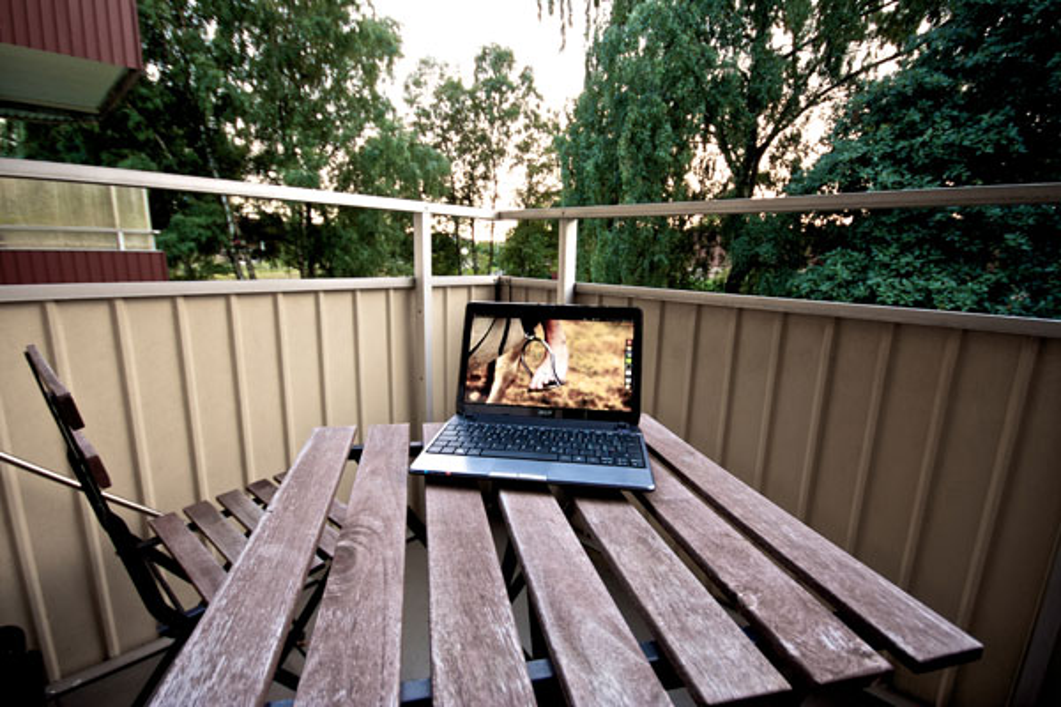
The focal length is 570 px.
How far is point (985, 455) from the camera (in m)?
0.90
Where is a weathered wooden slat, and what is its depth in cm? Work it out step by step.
Position in the image: (823, 561)
Edge pixels: (642, 426), (968, 660)
Size in pixels = √((968 - 642)² + (660 - 426)²) = 401 px
Actual size ≈ 36.7 cm
Depth = focal length × actual size / size in pixels = 570 × 36.7 / 401 = 52.2 cm
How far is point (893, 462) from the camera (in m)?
1.00
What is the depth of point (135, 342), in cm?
107.8
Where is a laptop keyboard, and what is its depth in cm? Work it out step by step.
Position in the image: (540, 444)
Edge pixels: (435, 439), (641, 449)
Size in pixels = √((641 - 435)² + (449 - 439)²) = 206 px
Actual size ≈ 26.3 cm
Depth = focal length × actual size / size in pixels = 570 × 26.3 / 206 = 72.8 cm
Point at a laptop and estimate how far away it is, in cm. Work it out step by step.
Position in the image: (545, 398)
Edge pixels: (412, 463), (641, 377)
Size in pixels = √((641 - 412)² + (463 - 377)²) = 245 px
Actual size ≈ 34.5 cm
Depth = focal length × actual size / size in pixels = 570 × 34.5 / 245 = 80.3 cm
